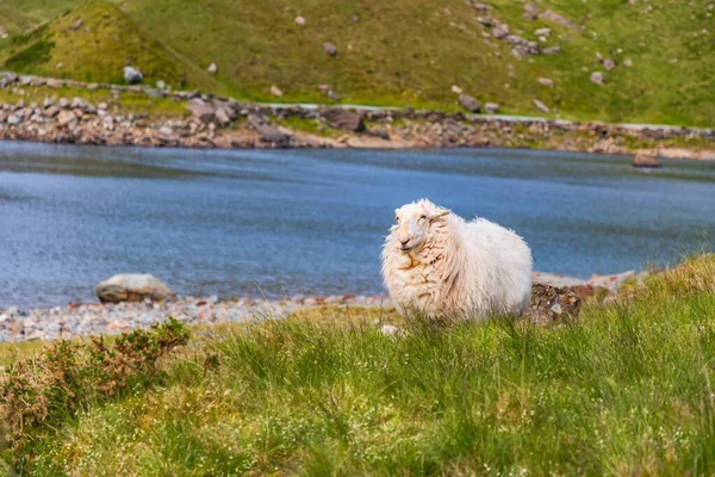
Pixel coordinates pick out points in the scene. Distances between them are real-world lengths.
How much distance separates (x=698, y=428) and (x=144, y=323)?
19044mm

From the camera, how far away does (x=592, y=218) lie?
55.9 meters

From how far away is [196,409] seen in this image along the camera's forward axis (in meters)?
7.98

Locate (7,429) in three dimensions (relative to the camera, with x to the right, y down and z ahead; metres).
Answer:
(-3.00, 1.64, 8.19)

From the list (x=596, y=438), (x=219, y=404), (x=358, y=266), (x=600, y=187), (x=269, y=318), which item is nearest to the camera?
(x=596, y=438)

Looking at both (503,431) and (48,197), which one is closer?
(503,431)

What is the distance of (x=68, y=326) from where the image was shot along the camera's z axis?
23.0m

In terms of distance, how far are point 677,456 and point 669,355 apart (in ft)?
6.78

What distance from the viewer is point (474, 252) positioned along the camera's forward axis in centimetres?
1232

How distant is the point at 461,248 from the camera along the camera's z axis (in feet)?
39.9

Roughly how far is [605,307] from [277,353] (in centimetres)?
467

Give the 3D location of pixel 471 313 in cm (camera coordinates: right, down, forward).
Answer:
(139, 91, 1164)

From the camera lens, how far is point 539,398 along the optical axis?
698 centimetres

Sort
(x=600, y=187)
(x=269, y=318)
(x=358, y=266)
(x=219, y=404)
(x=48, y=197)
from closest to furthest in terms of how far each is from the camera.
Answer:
(x=219, y=404), (x=269, y=318), (x=358, y=266), (x=48, y=197), (x=600, y=187)

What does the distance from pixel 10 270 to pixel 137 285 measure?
658 centimetres

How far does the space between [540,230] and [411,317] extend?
1521 inches

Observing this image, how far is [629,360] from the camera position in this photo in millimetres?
7762

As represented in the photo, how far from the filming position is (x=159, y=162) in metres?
73.9

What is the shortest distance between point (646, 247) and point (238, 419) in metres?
41.9

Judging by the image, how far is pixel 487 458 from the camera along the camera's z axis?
243 inches

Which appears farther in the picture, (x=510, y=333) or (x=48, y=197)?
(x=48, y=197)

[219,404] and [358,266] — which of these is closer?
[219,404]

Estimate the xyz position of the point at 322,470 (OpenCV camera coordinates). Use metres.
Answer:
(-0.24, 1.56, 6.41)
